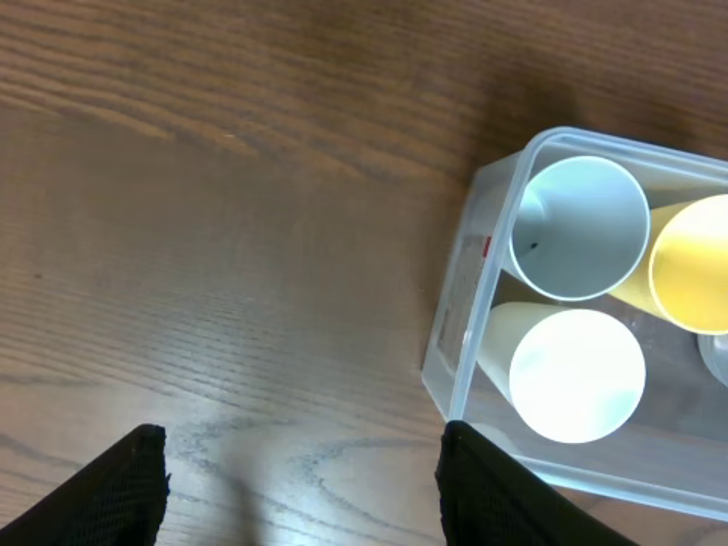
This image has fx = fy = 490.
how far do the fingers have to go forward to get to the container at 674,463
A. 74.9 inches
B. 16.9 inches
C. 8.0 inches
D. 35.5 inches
C
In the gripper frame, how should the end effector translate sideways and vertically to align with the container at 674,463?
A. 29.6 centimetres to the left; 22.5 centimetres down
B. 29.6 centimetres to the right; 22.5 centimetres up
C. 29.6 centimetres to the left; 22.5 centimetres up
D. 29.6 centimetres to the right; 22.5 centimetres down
D
